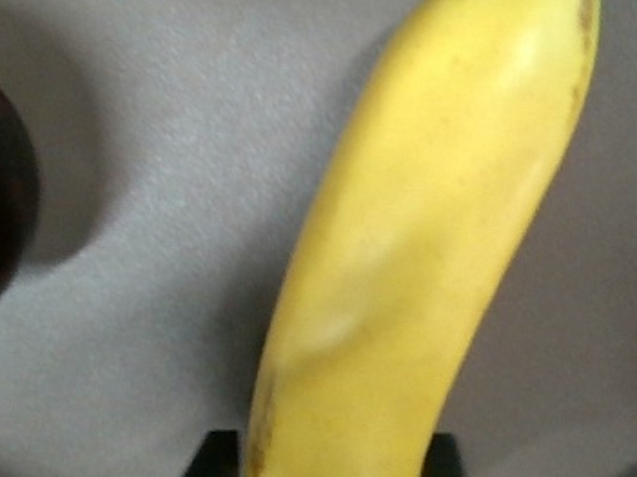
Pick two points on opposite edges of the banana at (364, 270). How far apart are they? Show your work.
Real size ~ 3.5 cm
Endpoints: (296, 247), (484, 310)
Size in the image = sqrt((484 - 296)**2 + (310 - 247)**2) = 198 px
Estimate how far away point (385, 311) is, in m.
0.117
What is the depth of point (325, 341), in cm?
12.0
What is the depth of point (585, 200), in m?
0.146
